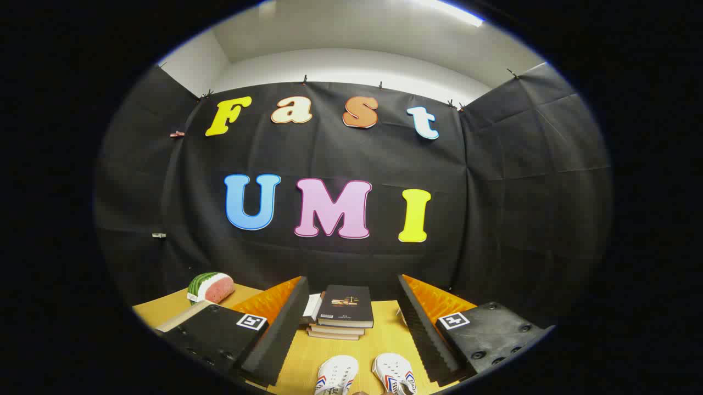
spatial distance the spot at pixel <447, 178> to the spot at pixel <386, 303> (centimetres): 84.4
spatial distance the spot at pixel <353, 230> to the spot at pixel <273, 241> (centimetres): 40.4
spatial distance the spot at pixel <402, 82> to the spot at pixel <406, 207> (centimetres): 109.2
